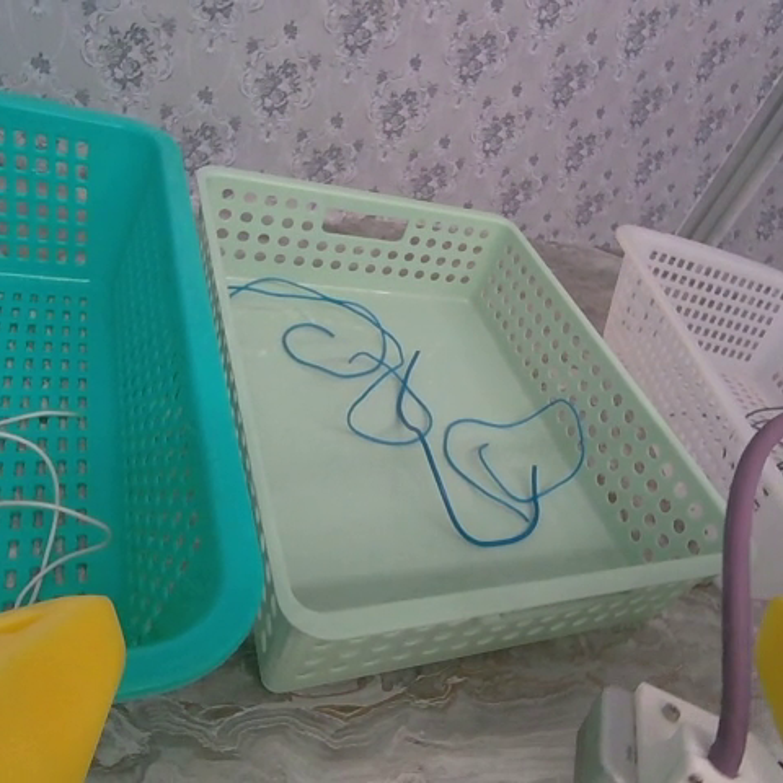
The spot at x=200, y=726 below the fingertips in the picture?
Yes.

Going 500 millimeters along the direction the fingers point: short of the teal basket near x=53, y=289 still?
No.

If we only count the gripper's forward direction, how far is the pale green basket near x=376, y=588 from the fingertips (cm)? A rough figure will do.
19 centimeters.

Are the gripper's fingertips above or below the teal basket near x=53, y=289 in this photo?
Below.

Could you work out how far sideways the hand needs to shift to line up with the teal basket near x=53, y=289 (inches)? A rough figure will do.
Left: 10 inches.

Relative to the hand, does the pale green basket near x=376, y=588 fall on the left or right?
Left.

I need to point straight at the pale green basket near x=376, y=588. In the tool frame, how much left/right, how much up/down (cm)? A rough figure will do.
Left: 3 centimeters, down: 16 centimeters.

